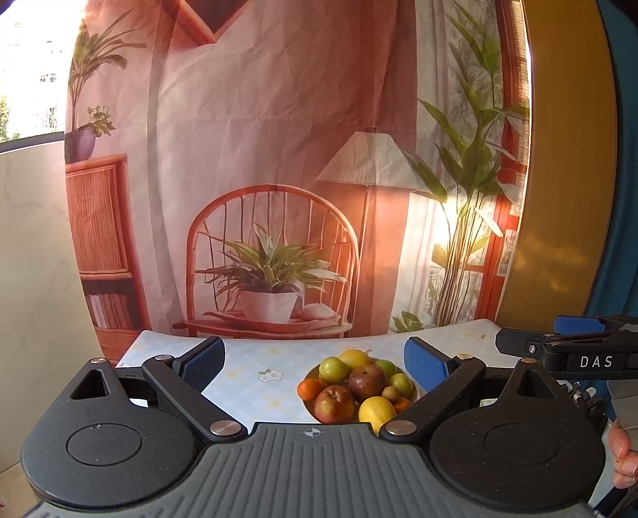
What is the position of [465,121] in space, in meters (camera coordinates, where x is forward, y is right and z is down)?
(0.606, 0.377, -0.363)

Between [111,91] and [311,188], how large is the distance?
0.530 m

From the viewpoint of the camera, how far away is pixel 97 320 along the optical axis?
66.2cm

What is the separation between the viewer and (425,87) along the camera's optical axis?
0.561 m

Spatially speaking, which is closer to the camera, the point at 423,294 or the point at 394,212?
the point at 394,212

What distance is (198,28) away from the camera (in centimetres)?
45.4

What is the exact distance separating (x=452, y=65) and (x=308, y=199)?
497mm

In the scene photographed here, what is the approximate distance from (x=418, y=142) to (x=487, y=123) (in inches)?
9.08

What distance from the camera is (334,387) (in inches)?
16.21

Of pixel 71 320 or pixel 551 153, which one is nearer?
pixel 551 153

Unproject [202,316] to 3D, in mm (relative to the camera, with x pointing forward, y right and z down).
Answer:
(711, -278, 120)

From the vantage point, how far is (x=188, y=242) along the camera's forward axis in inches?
24.87

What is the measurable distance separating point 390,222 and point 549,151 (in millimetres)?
541

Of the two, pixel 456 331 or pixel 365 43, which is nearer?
pixel 365 43

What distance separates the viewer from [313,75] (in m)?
0.530

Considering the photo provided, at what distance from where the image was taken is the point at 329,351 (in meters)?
0.595

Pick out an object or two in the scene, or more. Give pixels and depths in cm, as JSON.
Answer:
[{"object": "table", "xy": [247, 395], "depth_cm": 46.4}]

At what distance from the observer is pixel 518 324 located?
0.792 meters
